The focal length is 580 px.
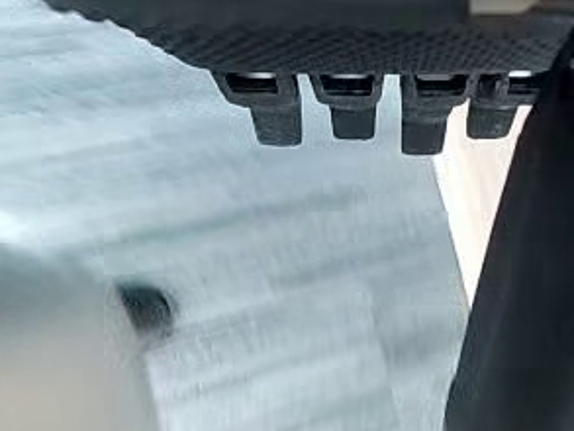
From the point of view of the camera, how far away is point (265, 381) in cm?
60.1

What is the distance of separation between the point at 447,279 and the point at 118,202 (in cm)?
35.9

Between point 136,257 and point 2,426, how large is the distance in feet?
1.444

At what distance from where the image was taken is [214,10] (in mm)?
61

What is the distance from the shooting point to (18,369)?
0.164 meters

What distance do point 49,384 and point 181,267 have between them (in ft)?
1.406

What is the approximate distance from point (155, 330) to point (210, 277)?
0.232 feet

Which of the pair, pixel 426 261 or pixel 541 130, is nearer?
pixel 541 130

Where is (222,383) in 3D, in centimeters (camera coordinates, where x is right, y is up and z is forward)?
(-6.2, -16.6, 59.2)

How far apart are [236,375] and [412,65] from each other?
21.85 inches

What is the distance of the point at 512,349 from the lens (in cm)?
5.5

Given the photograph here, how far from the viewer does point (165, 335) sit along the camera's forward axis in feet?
1.921

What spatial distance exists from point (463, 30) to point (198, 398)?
1.873ft

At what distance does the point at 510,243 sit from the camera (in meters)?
0.057

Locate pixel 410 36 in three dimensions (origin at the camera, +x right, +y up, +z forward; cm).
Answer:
(1.3, 1.9, 6.3)

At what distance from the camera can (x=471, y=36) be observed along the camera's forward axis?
0.061 meters

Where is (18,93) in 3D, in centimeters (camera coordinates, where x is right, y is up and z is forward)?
(-23.6, 10.9, 58.0)

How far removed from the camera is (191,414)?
58.3cm

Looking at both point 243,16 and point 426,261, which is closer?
point 243,16

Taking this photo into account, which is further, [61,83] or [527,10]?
[61,83]

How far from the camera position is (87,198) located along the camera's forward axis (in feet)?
1.914
